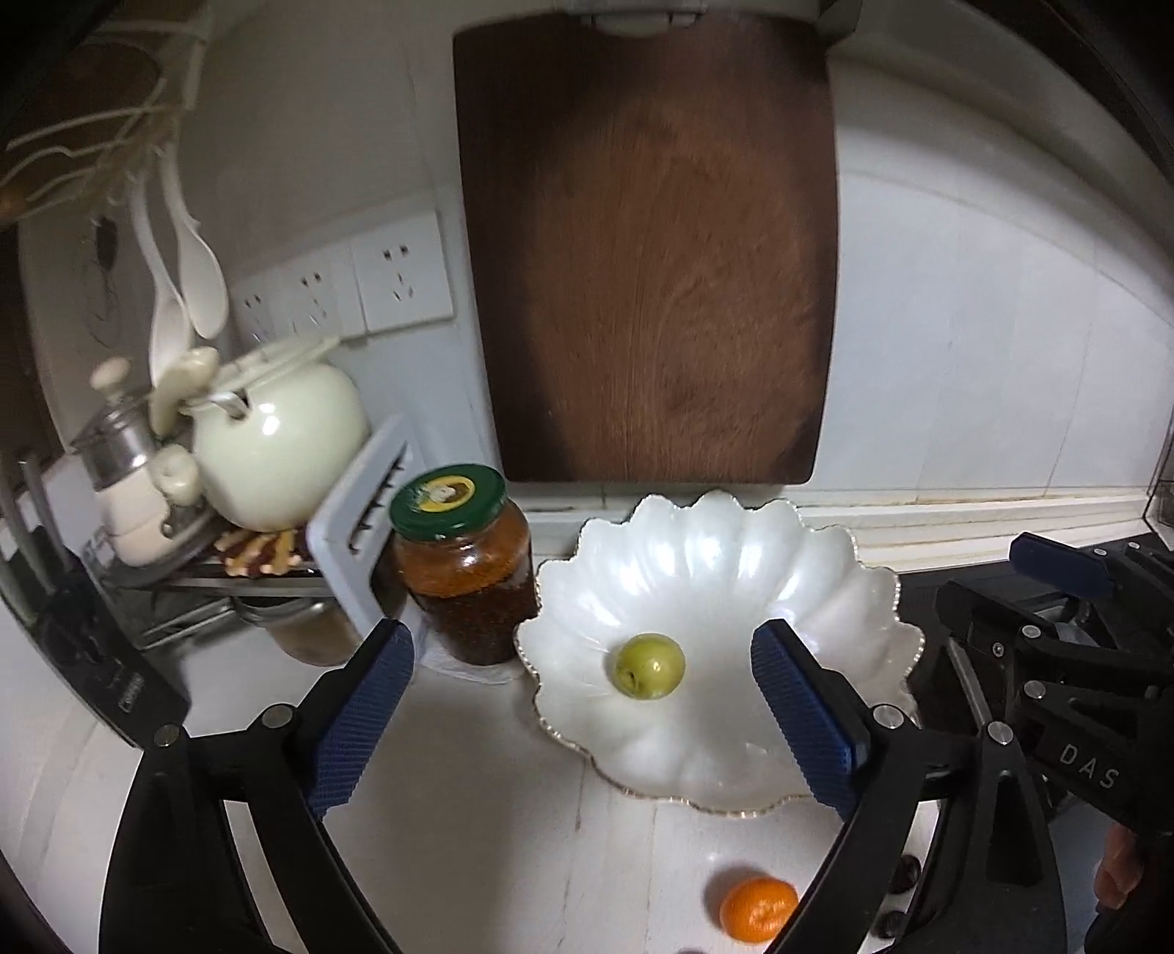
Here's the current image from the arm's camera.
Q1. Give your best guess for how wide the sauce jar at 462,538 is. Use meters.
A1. Probably around 0.093 m.

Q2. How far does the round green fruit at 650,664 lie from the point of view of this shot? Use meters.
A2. That's 0.282 m.

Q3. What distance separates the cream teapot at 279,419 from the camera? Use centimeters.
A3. It's about 26.0 cm away.

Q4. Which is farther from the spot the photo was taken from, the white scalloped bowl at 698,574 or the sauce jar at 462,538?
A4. The white scalloped bowl, it's more distant.

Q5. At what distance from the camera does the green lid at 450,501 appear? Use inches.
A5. The green lid at 450,501 sits about 11.5 in away.

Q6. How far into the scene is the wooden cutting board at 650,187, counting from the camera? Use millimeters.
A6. Its depth is about 248 mm.

